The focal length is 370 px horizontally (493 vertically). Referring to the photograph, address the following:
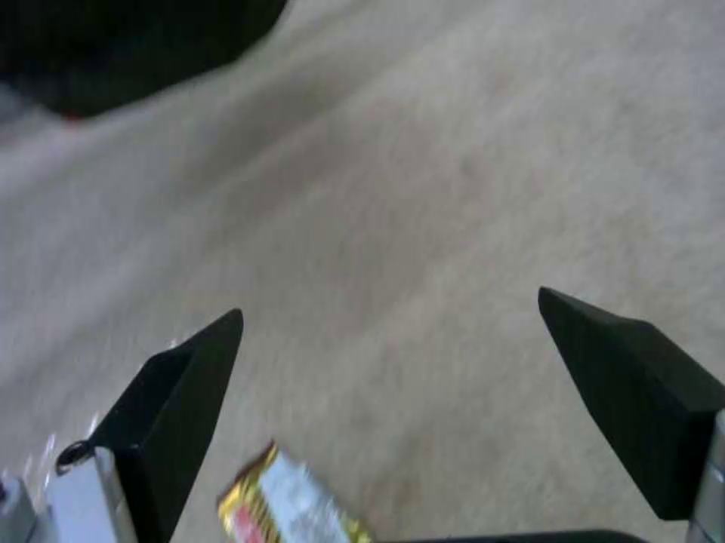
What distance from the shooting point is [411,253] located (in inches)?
13.66

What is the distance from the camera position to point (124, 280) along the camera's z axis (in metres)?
0.377

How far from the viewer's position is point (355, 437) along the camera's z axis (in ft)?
0.879

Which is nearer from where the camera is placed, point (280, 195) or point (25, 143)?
point (280, 195)

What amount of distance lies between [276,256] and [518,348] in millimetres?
225

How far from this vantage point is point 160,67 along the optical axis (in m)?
0.206

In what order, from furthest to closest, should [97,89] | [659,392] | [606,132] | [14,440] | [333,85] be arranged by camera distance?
[333,85] > [606,132] > [14,440] > [97,89] > [659,392]

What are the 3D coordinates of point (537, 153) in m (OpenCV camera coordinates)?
(0.183, -0.090, 0.391)

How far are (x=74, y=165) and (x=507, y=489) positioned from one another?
1.913 feet

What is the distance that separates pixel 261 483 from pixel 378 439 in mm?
84

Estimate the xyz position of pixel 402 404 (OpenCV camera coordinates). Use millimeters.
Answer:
(29, 76, 276)

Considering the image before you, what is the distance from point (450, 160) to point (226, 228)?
0.806ft

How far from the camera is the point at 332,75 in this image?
52.4 cm

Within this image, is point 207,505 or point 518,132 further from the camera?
point 518,132

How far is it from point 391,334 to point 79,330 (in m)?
0.296

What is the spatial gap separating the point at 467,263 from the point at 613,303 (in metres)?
0.115

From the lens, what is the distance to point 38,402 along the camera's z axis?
1.040ft

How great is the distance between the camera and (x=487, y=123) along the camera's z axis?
42.8 centimetres

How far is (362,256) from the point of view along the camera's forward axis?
1.153 feet

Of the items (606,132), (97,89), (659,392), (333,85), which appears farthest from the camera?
(333,85)

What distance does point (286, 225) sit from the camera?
1.264 ft

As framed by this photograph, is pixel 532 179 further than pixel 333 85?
No

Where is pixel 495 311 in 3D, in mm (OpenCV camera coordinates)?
(107, 27, 305)
